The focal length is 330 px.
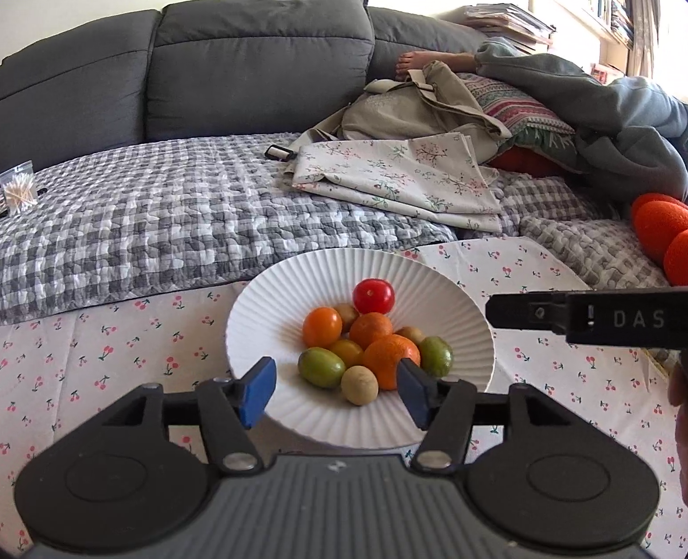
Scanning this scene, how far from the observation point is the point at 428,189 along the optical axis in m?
0.480

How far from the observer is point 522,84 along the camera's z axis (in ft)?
1.822

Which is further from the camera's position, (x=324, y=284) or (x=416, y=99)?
(x=416, y=99)

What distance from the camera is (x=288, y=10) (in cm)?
63.9

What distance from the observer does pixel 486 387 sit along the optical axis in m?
0.207

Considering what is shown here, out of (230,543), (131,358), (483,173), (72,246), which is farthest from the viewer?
(483,173)

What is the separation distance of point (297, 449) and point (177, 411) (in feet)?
0.484

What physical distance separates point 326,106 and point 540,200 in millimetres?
526

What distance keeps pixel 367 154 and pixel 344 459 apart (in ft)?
1.770

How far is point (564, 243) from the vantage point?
0.402 meters

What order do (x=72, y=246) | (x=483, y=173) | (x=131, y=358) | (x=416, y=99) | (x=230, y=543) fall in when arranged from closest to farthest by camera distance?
1. (x=230, y=543)
2. (x=131, y=358)
3. (x=72, y=246)
4. (x=483, y=173)
5. (x=416, y=99)

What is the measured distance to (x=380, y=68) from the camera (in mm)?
771

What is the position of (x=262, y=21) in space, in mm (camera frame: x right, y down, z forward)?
(-202, -657, 630)

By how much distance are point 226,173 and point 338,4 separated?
0.661 m

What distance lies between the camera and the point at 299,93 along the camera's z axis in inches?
27.34

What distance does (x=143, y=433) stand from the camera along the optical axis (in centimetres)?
6.0

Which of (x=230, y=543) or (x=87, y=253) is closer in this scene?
(x=230, y=543)

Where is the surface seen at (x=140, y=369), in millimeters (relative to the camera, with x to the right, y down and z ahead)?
(-176, 78, 239)

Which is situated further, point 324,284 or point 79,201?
point 79,201

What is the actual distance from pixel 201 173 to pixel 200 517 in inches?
19.06

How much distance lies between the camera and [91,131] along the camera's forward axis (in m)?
0.572

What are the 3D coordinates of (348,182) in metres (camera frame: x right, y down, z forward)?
(0.006, -0.122, 0.404)

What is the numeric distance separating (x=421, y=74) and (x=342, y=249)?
58.1 centimetres
